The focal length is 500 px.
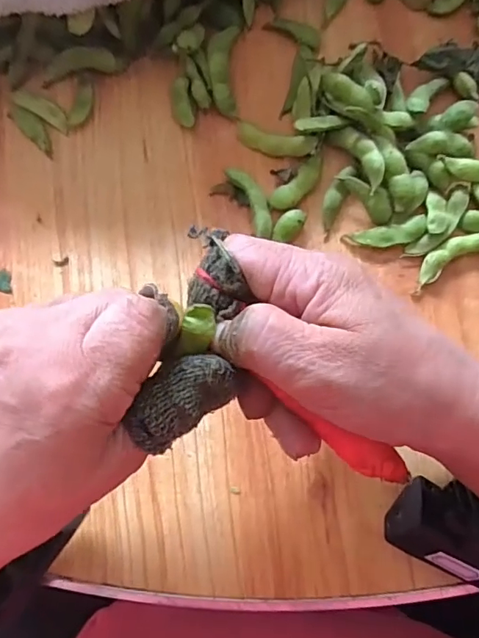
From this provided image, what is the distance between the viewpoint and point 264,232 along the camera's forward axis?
0.959ft

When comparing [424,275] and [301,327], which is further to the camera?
[424,275]

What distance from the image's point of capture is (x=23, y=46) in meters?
0.313

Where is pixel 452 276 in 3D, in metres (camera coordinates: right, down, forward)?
(0.123, -0.024, 0.288)

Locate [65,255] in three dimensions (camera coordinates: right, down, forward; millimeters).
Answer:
(-101, -37, 305)

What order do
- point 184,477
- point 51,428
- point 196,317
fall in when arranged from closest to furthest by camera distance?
point 51,428 < point 196,317 < point 184,477

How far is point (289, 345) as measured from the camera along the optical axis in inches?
6.94

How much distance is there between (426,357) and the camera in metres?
0.177

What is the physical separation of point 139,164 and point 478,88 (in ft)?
0.675

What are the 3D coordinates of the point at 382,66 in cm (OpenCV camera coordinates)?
(8.7, -15.3, 31.5)

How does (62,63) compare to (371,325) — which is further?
(62,63)

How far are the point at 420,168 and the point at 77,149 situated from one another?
203mm

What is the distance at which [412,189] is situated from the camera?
287mm

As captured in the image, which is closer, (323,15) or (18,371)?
(18,371)

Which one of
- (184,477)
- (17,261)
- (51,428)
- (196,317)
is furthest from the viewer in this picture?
(17,261)

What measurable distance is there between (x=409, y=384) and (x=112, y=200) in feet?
0.697

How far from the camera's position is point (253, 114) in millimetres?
316

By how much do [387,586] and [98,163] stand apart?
291 millimetres

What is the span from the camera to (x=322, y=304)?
18.4 cm

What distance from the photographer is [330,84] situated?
29.2cm

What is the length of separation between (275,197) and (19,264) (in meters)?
0.153

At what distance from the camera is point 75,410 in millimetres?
167

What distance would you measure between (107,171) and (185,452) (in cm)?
17.2
